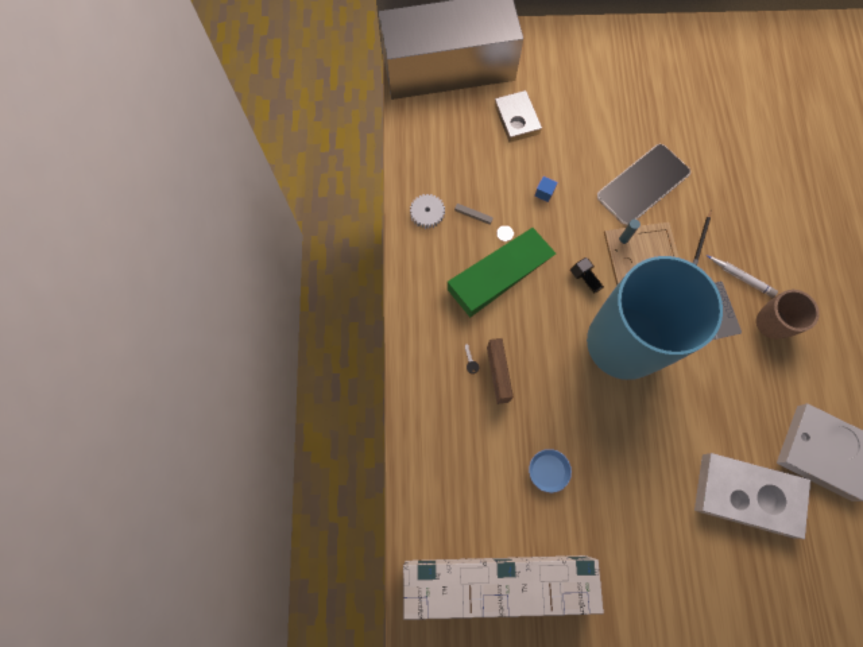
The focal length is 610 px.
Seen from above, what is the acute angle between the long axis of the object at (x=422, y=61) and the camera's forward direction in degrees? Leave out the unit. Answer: 80
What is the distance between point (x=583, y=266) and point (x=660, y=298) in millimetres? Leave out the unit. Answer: 120
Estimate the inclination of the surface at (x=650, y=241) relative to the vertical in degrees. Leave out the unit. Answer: 90
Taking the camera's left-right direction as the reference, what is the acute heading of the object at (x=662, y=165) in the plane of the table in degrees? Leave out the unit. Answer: 40
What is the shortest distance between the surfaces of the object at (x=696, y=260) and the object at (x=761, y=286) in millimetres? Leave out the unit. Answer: 8
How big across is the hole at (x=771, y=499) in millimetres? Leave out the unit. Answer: 39
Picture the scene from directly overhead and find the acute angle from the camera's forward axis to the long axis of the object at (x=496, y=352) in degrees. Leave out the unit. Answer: 8
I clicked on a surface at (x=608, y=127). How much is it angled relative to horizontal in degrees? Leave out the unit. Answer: 0
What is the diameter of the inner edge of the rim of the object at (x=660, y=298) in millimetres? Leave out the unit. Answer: 119
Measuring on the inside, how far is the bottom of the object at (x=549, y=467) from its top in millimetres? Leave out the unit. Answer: 11
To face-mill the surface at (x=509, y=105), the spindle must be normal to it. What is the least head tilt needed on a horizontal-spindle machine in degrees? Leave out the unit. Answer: 90
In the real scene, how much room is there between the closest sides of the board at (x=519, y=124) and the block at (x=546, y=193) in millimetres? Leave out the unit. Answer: 88
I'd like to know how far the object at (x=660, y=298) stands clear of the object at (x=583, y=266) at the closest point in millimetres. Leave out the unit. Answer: 26
